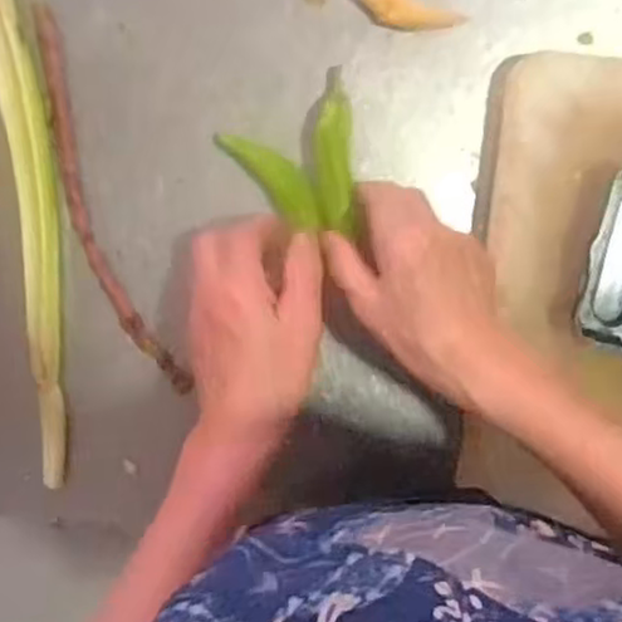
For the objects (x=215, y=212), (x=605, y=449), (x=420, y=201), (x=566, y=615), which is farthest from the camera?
(x=215, y=212)

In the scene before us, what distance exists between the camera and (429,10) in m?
0.53

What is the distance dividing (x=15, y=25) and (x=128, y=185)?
11.6 cm

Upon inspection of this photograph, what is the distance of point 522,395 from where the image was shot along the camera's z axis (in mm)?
457

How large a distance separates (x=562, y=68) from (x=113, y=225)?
29.8 cm

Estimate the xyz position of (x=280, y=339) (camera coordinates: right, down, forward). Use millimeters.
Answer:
(-16, 16, 469)

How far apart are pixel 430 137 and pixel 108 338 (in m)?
0.24

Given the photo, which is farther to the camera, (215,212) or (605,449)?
(215,212)

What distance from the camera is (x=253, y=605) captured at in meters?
0.30

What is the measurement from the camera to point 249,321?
472 millimetres

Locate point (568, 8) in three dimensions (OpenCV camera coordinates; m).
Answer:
(0.161, -0.189, 0.545)

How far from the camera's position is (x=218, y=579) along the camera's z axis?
1.042 feet

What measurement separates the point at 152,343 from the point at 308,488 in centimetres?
14.0

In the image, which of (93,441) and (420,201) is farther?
(93,441)

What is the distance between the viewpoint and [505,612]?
0.26m

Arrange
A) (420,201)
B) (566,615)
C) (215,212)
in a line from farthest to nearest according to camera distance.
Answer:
(215,212) > (420,201) > (566,615)

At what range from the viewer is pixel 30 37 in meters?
0.54

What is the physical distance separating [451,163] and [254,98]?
5.19 inches

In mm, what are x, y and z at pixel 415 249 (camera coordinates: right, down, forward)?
(58, -34, 482)

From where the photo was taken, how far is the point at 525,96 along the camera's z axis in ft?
1.77

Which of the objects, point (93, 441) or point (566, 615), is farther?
point (93, 441)

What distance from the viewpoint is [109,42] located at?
1.796ft

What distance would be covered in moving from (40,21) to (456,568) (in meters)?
0.42
